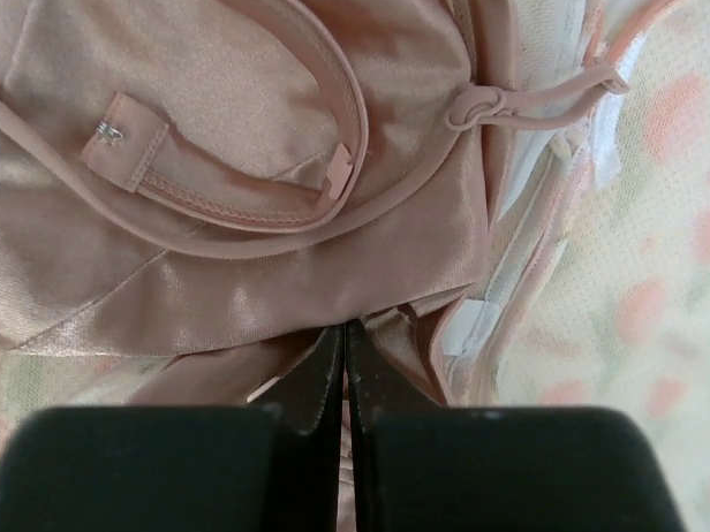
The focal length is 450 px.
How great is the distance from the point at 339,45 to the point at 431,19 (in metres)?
0.024

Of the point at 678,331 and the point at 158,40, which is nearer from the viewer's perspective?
the point at 158,40

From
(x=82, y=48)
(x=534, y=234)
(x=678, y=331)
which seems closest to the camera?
(x=82, y=48)

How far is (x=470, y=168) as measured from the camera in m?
0.126

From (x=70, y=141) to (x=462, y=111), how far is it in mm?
101

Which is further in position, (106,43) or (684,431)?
(684,431)

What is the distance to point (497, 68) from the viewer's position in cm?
12.4

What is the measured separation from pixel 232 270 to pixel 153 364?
0.041m

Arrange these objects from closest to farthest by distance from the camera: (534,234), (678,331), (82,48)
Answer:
(82,48)
(534,234)
(678,331)

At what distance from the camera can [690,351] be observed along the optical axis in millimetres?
191

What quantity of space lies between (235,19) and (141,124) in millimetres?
36

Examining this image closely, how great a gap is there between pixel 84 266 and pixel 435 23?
112 millimetres

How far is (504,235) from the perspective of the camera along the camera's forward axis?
155 millimetres

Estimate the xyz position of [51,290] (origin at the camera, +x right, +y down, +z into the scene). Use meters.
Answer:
(-0.081, 0.007, 0.117)

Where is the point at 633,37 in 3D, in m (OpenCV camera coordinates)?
(0.091, -0.075, 0.147)

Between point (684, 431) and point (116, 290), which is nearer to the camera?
point (116, 290)

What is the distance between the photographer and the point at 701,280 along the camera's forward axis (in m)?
0.181

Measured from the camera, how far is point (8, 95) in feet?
0.351

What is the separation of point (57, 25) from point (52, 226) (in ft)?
0.160

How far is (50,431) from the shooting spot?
3.3 cm

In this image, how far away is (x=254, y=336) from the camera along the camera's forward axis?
129 millimetres

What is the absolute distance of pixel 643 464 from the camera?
0.032 meters

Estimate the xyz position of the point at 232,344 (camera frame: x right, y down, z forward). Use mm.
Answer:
(-35, 23, 129)
